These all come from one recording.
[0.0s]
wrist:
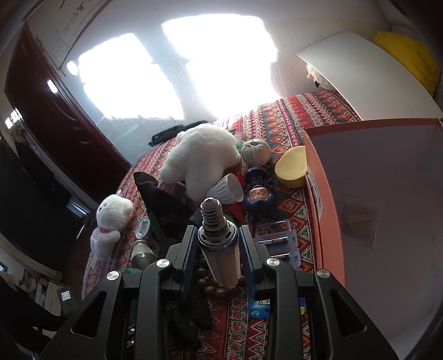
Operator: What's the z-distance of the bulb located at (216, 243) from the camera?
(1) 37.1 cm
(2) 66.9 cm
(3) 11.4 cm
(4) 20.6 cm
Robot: 3
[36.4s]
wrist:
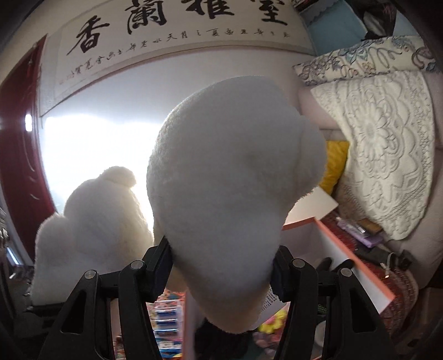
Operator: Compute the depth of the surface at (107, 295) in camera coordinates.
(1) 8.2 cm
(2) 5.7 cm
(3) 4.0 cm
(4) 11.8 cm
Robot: 2
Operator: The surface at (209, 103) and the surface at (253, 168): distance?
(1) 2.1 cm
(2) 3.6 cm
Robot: 2
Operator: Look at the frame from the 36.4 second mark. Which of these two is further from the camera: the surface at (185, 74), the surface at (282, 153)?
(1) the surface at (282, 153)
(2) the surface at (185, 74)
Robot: 2
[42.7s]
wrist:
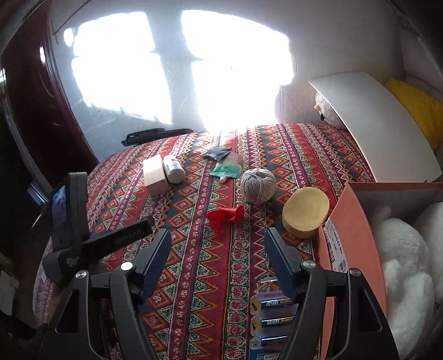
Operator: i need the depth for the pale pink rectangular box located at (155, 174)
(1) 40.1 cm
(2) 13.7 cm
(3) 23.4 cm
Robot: 1
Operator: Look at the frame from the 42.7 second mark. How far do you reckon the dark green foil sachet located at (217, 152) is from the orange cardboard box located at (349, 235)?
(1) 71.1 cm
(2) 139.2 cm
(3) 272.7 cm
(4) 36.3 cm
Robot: 4
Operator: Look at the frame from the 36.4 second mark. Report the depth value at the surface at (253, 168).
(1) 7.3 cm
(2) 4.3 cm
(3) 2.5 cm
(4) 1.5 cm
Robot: 1
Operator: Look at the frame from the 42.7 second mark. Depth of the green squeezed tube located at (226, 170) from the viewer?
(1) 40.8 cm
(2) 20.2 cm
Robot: 1
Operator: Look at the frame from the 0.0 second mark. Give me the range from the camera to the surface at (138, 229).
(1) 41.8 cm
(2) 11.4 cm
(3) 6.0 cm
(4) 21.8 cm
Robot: 1
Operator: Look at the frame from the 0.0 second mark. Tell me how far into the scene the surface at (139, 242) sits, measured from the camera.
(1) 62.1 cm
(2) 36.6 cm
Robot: 2
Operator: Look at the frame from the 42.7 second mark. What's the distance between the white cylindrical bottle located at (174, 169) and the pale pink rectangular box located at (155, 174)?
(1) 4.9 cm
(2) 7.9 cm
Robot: 1
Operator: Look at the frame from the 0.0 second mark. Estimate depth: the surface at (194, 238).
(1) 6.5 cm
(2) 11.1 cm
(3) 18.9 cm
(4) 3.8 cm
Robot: 2
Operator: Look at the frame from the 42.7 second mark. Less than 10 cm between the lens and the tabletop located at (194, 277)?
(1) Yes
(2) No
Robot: 2
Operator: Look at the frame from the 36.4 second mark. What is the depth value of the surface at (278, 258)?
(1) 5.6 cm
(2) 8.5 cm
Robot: 2
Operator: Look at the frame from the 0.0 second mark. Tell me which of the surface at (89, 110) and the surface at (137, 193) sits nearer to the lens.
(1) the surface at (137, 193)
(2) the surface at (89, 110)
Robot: 1
